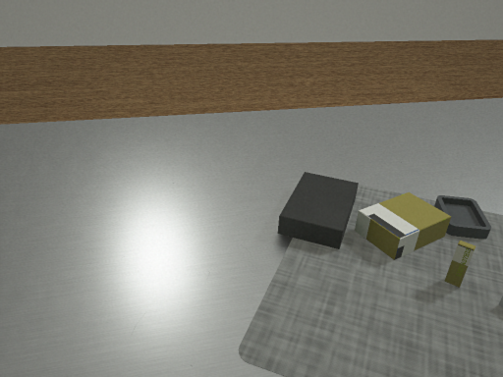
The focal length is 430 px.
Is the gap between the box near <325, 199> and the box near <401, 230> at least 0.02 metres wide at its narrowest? No.
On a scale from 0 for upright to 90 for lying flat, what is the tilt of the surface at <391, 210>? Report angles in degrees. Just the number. 90
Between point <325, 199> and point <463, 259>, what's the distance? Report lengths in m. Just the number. 0.17
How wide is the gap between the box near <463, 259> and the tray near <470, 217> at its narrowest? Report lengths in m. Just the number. 0.09
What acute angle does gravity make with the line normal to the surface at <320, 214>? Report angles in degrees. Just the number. 0
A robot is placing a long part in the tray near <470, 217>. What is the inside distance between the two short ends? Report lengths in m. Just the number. 0.06
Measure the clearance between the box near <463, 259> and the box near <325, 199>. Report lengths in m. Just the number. 0.11
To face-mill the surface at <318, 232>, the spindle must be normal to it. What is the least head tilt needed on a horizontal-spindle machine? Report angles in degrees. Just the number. 0
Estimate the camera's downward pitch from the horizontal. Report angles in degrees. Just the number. 31
